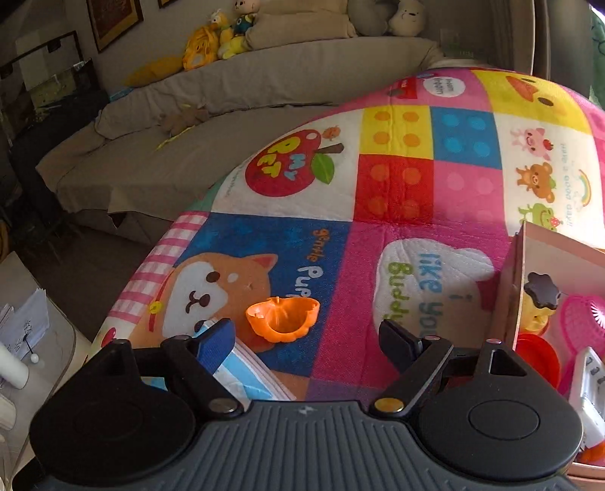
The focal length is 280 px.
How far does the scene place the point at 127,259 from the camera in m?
1.20

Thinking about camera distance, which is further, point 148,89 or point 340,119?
point 148,89

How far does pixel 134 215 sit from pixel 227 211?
34.38 inches

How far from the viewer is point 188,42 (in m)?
1.16

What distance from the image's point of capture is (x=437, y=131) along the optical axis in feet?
1.06

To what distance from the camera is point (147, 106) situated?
1.34 m

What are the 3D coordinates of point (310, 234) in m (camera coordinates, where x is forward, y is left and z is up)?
(0.329, -0.005, 0.024)

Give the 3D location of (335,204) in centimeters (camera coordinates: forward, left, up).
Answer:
(34.3, -3.6, 6.3)

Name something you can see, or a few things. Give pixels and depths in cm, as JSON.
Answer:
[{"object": "small orange plastic shell", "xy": [283, 319], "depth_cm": 22.6}, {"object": "dark cap", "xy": [541, 302], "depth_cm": 16.3}, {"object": "open pink box", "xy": [518, 287], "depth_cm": 15.4}, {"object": "grey sofa", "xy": [227, 125], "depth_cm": 100.9}, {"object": "bright cartoon play mat", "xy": [393, 196], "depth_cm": 32.6}]

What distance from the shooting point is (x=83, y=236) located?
59.27 inches

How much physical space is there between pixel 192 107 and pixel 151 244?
0.69 m

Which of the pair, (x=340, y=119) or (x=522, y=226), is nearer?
(x=522, y=226)

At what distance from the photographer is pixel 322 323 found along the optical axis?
24.0 centimetres

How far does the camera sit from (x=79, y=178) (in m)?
1.15

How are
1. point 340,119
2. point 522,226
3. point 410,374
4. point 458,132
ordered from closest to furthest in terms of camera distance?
point 410,374 < point 522,226 < point 458,132 < point 340,119

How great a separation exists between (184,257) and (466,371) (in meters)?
0.32

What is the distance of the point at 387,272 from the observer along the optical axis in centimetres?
26.9

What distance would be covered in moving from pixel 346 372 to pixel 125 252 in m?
1.43
